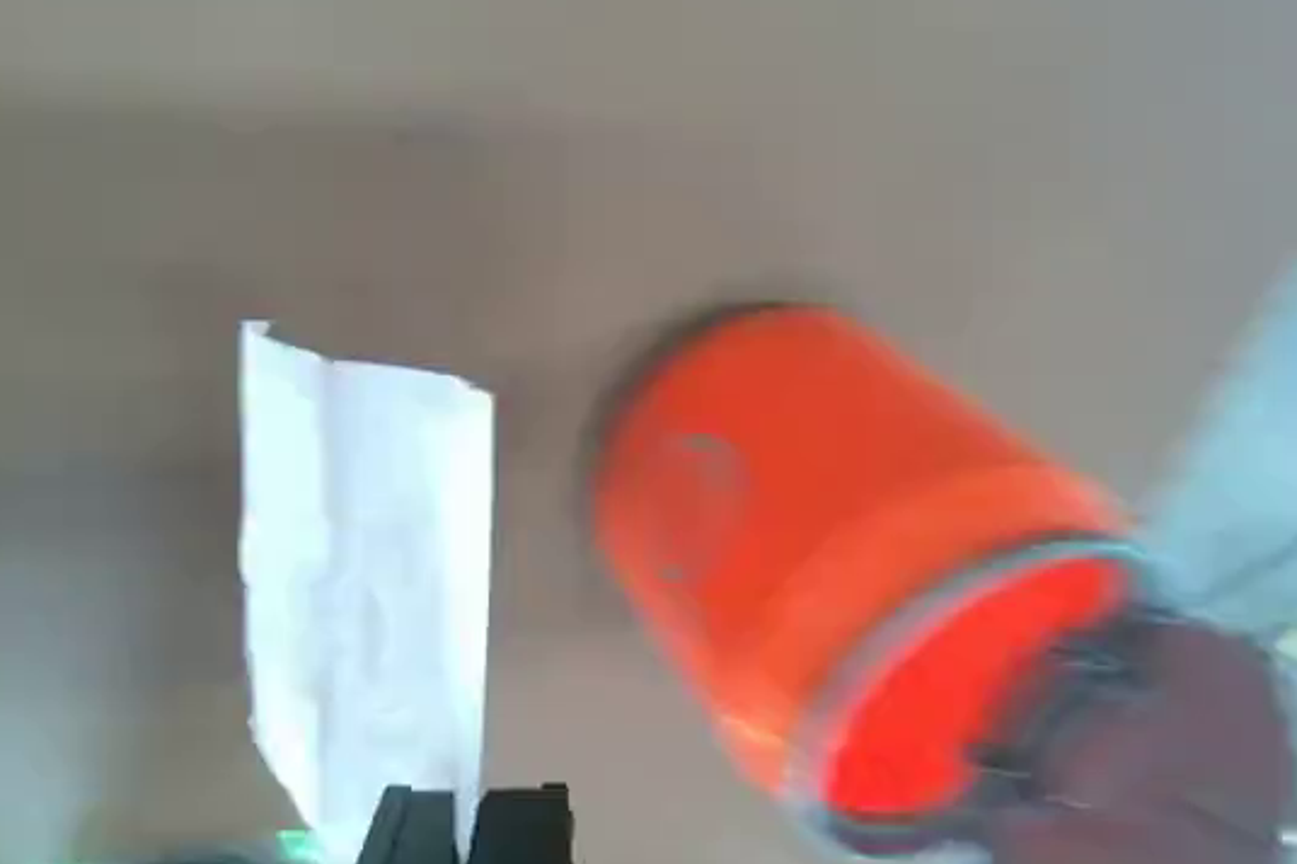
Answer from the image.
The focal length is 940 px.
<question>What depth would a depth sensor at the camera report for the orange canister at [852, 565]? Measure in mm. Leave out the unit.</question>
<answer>330</answer>
